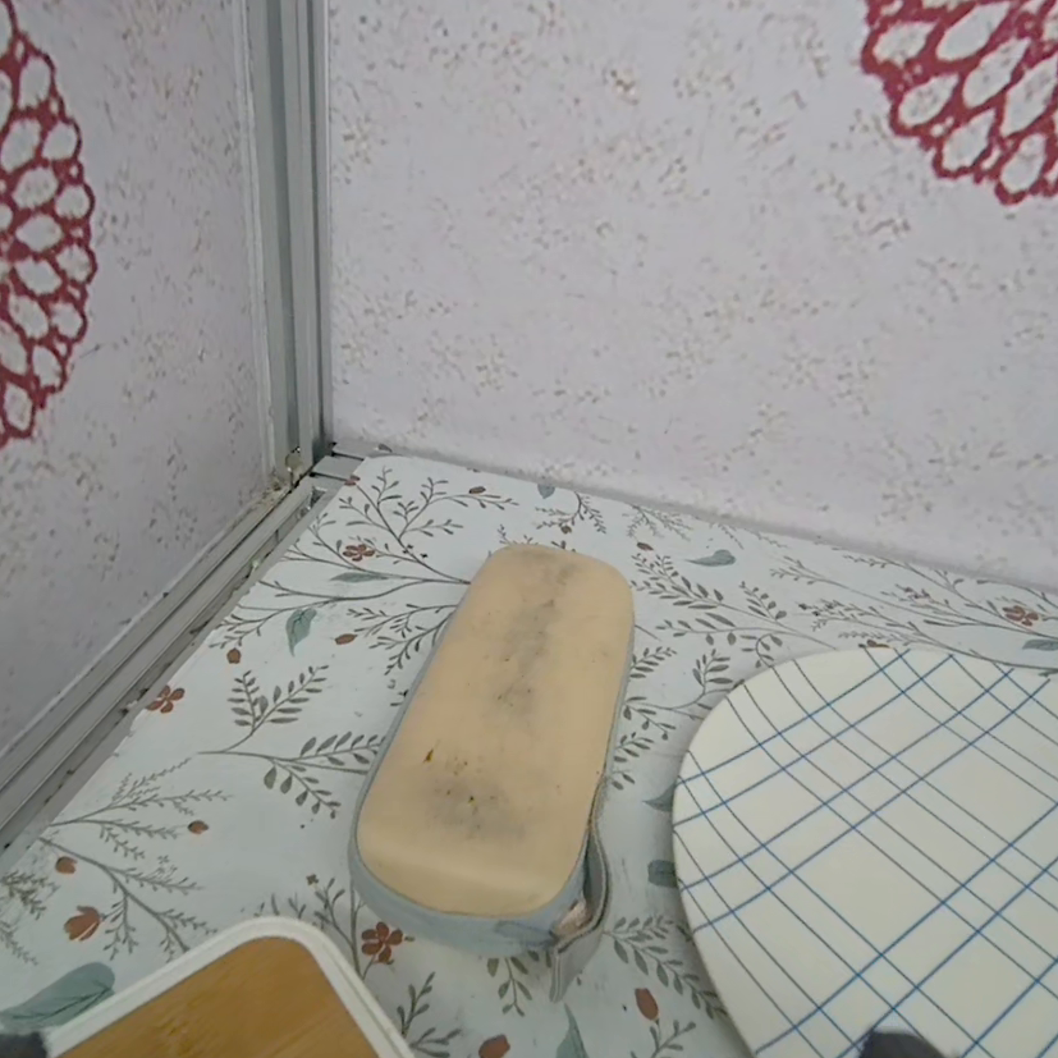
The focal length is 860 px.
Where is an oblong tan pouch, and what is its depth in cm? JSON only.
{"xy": [477, 855], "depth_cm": 25.5}
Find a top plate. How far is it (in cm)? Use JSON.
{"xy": [972, 865], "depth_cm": 30.8}
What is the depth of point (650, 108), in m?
0.444
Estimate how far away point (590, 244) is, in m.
0.487
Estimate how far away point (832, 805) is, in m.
0.327
